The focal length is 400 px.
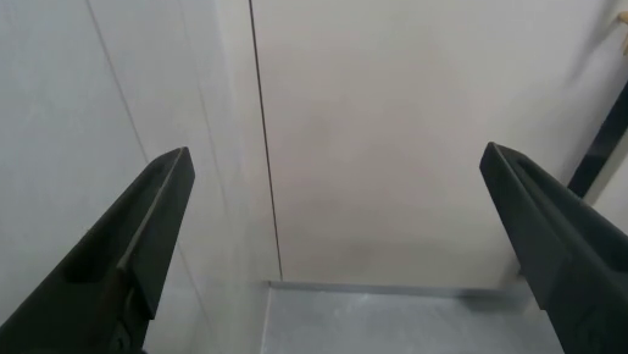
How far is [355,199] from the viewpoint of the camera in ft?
1.91

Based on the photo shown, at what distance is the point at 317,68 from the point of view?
444 mm

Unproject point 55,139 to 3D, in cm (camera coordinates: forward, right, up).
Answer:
(19.7, -12.9, 1.9)

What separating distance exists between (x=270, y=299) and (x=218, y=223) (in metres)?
0.38

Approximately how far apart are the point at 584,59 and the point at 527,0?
10.1 centimetres

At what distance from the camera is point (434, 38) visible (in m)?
0.41

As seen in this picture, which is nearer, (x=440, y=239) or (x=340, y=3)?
(x=340, y=3)

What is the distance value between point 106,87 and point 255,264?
470mm

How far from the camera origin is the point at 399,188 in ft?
1.85

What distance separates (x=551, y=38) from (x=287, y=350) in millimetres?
634

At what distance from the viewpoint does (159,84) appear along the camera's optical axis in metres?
0.29

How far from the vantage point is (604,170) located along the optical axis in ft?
1.74

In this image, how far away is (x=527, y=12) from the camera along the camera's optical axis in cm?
39.3

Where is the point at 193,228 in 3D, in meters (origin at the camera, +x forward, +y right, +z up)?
(0.381, -0.115, -0.050)

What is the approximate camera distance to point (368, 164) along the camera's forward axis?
0.53 m

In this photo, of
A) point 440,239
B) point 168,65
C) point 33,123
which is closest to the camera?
point 33,123

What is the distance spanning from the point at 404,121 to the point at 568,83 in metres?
0.18

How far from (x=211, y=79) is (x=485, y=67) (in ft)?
0.96

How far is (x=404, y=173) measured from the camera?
54.4 cm

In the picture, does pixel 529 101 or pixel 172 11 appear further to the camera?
pixel 529 101

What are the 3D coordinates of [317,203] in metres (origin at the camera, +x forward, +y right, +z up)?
(0.590, 0.005, -0.039)

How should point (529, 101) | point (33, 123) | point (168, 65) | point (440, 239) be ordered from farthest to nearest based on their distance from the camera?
point (440, 239) → point (529, 101) → point (168, 65) → point (33, 123)

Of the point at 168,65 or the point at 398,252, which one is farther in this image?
the point at 398,252
